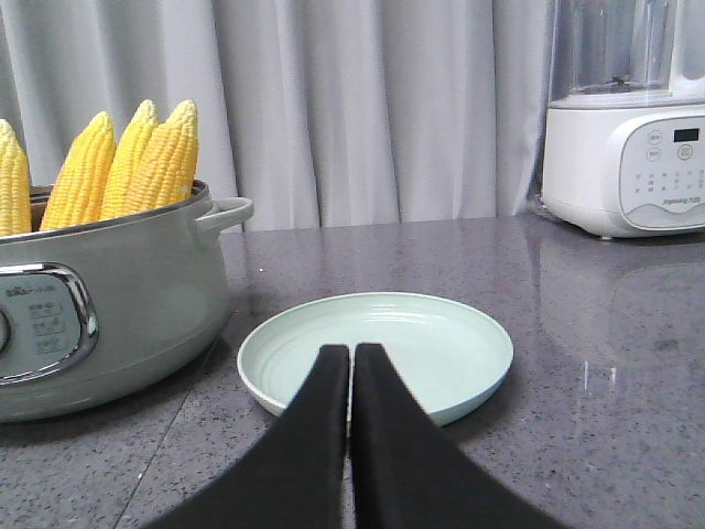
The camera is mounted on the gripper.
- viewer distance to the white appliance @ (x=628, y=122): 63 centimeters
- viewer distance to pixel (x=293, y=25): 78 centimeters
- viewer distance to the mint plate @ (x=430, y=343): 43 centimeters
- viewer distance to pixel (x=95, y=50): 80 centimeters
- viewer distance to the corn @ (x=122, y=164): 49 centimeters
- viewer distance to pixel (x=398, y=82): 82 centimeters
